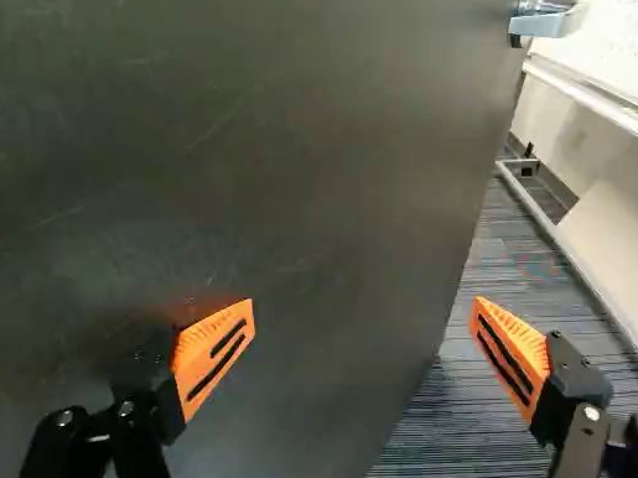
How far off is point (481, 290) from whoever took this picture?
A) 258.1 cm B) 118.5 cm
B) 118.5 cm
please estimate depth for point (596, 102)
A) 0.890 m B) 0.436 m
A) 0.890 m
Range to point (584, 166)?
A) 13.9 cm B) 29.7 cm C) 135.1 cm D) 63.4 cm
C) 135.1 cm
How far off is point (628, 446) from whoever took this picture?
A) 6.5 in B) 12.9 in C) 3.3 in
C) 3.3 in
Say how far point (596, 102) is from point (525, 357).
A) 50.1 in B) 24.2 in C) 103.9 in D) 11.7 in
A) 50.1 in
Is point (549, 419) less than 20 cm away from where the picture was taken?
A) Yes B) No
A) Yes
